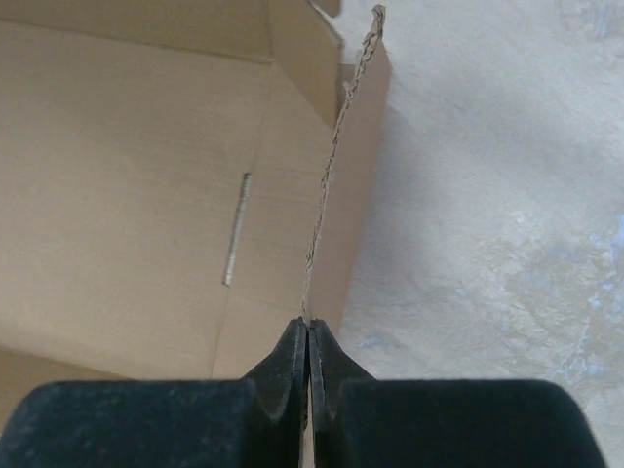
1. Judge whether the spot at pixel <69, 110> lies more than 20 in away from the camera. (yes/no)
no
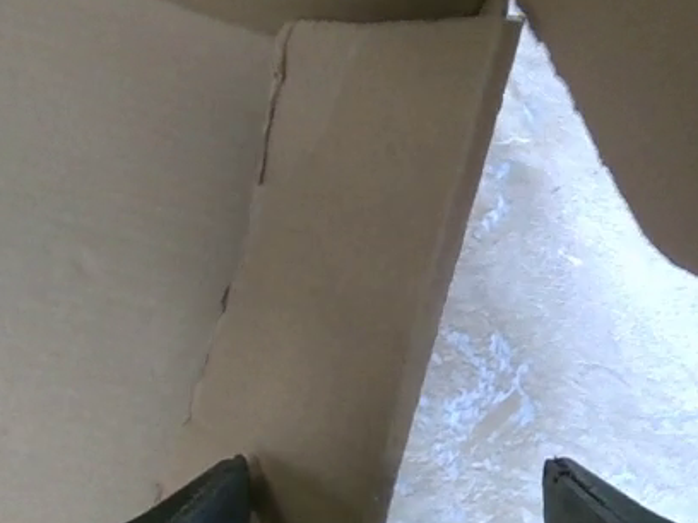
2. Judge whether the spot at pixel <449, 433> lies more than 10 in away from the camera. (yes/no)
no
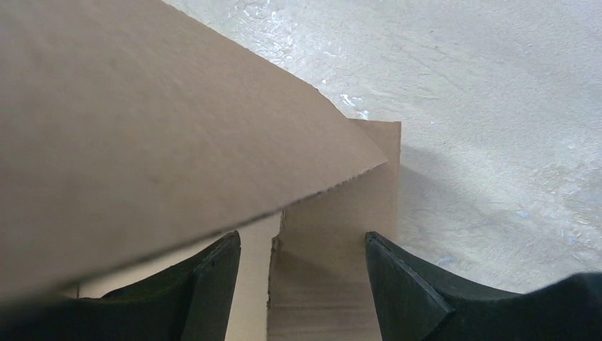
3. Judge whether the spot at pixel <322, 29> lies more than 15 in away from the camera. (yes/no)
no
